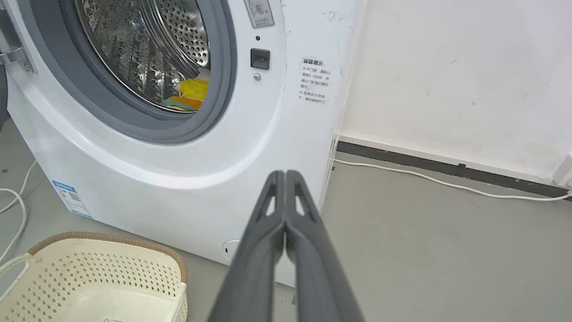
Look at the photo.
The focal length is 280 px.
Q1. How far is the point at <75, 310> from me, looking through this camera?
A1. approx. 53.1 cm

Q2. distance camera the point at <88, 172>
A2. approx. 54.1 cm

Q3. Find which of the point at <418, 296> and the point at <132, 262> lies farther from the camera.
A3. the point at <418, 296>

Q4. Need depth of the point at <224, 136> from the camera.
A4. approx. 40.7 cm

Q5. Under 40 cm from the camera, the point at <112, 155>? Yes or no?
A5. no

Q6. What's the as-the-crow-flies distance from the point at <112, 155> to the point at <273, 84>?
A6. approx. 36.9 cm

